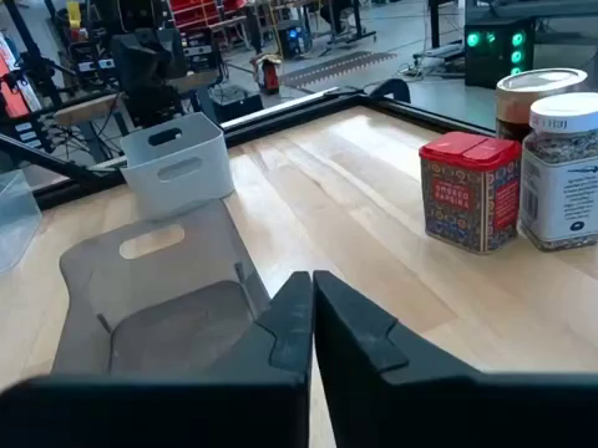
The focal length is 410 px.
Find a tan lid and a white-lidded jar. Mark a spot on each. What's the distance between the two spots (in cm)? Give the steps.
Tan lid: at (527, 86), depth ≈ 30.0 cm
White-lidded jar: at (569, 143), depth ≈ 26.5 cm
Offset in the image plane ≈ 5.0 cm
Depth offset = 30.0 - 26.5 = 3.5 cm
Total distance = sqrt(offset in the image plane^2 + depth offset^2) = sqrt(5.0^2 + 3.5^2) = 6.1 cm
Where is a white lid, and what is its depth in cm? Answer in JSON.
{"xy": [569, 112], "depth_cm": 25.6}
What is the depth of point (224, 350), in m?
0.28
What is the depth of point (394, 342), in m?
0.07
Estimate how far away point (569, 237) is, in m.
0.29
